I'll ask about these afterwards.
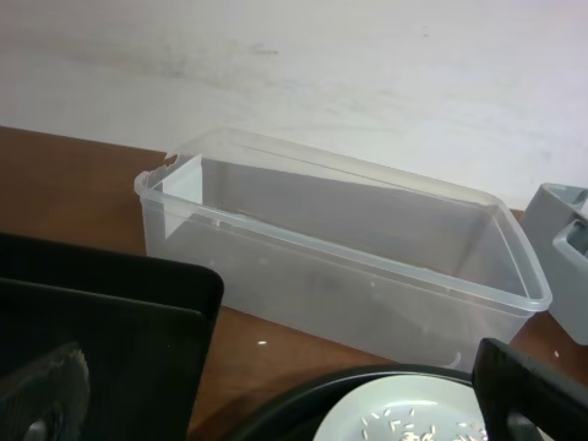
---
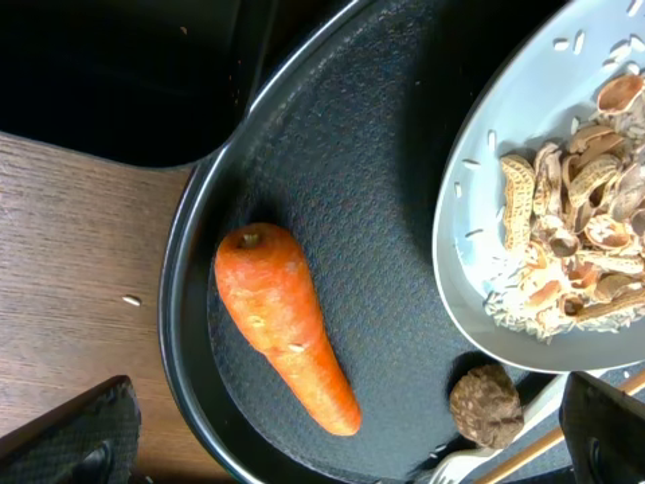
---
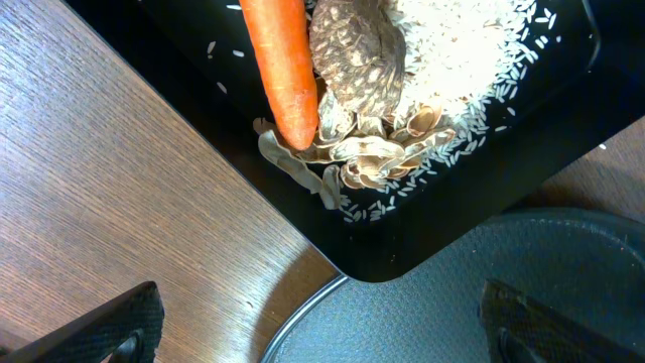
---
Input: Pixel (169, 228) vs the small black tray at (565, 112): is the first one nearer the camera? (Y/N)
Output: N.
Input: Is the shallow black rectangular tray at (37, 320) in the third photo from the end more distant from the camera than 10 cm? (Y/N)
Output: Y.
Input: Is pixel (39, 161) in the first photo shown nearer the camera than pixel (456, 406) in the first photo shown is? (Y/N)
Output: N.
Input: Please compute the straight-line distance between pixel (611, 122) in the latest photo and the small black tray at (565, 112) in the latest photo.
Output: About 2.2 cm.
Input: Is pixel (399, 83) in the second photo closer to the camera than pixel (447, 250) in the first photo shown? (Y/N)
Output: Y.
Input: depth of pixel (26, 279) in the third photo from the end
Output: About 31.8 cm.
